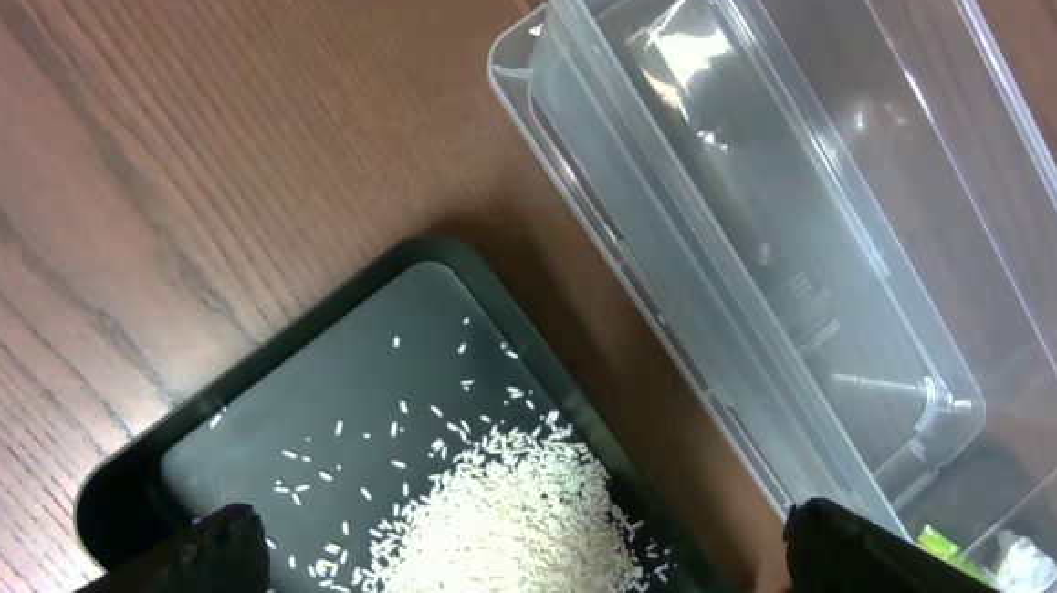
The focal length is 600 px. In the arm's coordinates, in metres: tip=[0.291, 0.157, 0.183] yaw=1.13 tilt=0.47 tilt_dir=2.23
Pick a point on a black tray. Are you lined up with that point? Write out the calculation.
Black tray: pixel (203, 460)
Where the gripper would land: (428, 380)
Error right in the image ≈ -0.099 m
Error up in the image ≈ -0.034 m
Image right, in the arm's axes = (cos(yaw), sin(yaw)) = (cos(1.13), sin(1.13)) = (0.427, 0.904)
Image up, in the arm's axes = (-sin(yaw), cos(yaw)) = (-0.904, 0.427)
Move = error right · image right + error up · image up = -0.099 · (0.427, 0.904) + (-0.034) · (-0.904, 0.427) = (-0.012, -0.104) m
Target = tip + move = (0.291, 0.157) + (-0.012, -0.104) = (0.279, 0.053) m
Length of the move = √((-0.012)² + (-0.104)²) = 0.105 m
Lined up (within 0.02 m)? 0.105 ≥ 0.02, so no
